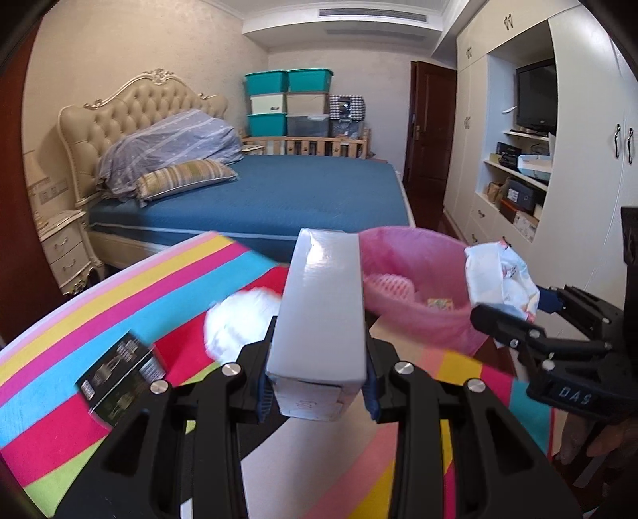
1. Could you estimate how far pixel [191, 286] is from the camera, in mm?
292 mm.
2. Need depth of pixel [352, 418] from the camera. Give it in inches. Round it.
6 in.
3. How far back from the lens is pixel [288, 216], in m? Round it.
0.85 m.
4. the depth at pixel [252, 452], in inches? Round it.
5 in.
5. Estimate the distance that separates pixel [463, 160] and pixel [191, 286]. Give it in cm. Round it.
257 cm.
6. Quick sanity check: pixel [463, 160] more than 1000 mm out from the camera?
Yep.
